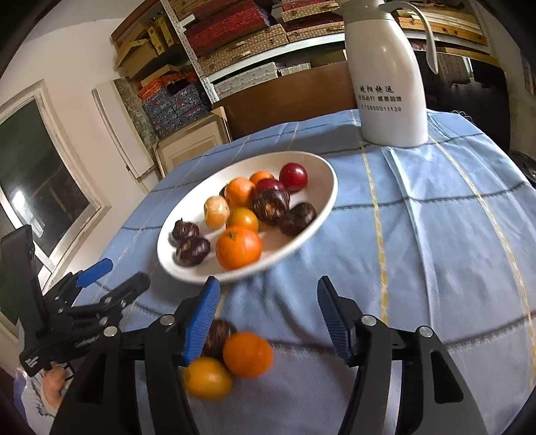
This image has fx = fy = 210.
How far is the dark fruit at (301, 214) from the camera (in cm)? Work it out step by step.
True size ≈ 4.0 cm
Edges: (282, 233), (312, 205)
Size in the image = √((312 − 282)² + (233 − 205)²) = 41 px
Depth = focal length × true size / size in the image = 210 × 4.0 / 41 = 20.5 cm
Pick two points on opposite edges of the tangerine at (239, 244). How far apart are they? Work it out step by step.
True size ≈ 4.5 cm
Edges: (216, 254), (259, 237)
Size in the image = √((259 − 216)² + (254 − 237)²) = 46 px
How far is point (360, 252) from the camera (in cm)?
18.4
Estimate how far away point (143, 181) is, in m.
1.308
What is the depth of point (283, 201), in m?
0.225
